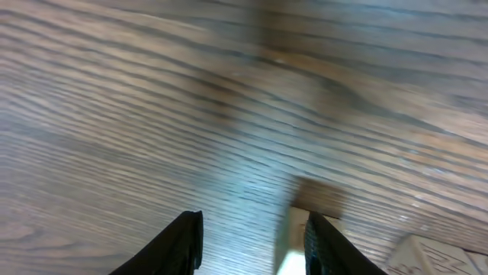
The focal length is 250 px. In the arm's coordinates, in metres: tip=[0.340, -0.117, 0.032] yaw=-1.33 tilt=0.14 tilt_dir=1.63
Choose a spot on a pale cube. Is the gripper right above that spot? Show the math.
Pale cube: at (291, 248)
Where the gripper would land: (253, 171)
Error right in the image ≈ 0.021 m
Error up in the image ≈ -0.022 m
Image right, in the arm's axes = (cos(yaw), sin(yaw)) = (cos(-1.33), sin(-1.33)) = (0.238, -0.971)
Image up, in the arm's axes = (-sin(yaw), cos(yaw)) = (0.971, 0.238)
Move = error right × image right + error up × image up = 0.021 × (0.238, -0.971) + (-0.022) × (0.971, 0.238) = (-0.016, -0.026) m
Target = tip + move = (0.340, -0.117) + (-0.016, -0.026) = (0.324, -0.143) m
Length of the move = √((-0.016)² + (-0.026)²) = 0.031 m
Lined up (within 0.02 m)? 0.031 ≥ 0.02, so no
